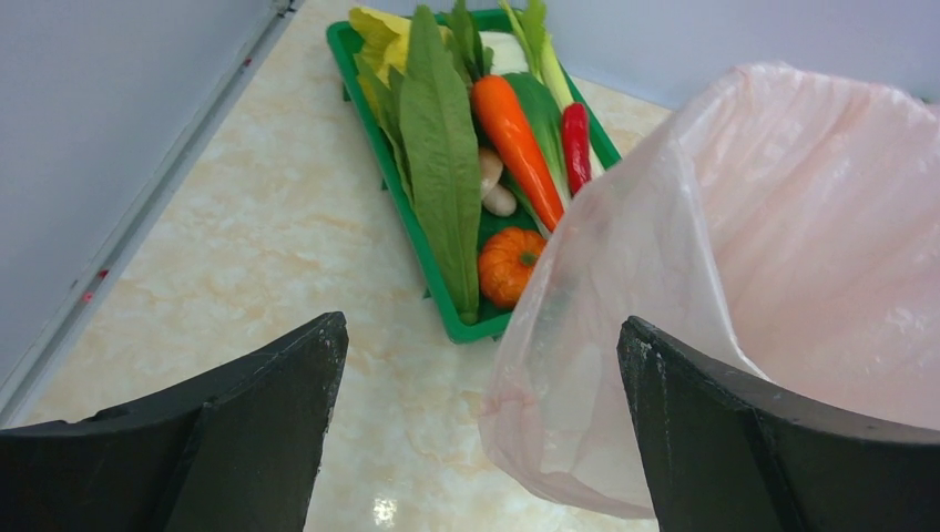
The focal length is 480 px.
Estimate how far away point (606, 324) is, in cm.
23.5
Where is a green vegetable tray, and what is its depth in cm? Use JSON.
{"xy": [344, 39], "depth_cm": 50.1}
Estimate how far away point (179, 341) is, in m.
0.383
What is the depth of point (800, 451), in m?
0.064
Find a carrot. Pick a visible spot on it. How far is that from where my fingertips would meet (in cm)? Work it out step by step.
Where the fingertips would meet: at (477, 328), depth ≈ 14.9 cm
Carrot: at (498, 110), depth ≈ 44.3 cm
Forward = object depth - fingertip depth = 44.3 - 14.9 = 29.4 cm
Right of the fingertips ≈ 1.9 cm
Down from the fingertips ≈ -16.3 cm
Total distance = √(forward² + right² + down²) = √(29.4² + 1.9² + (-16.3)²) = 33.7 cm
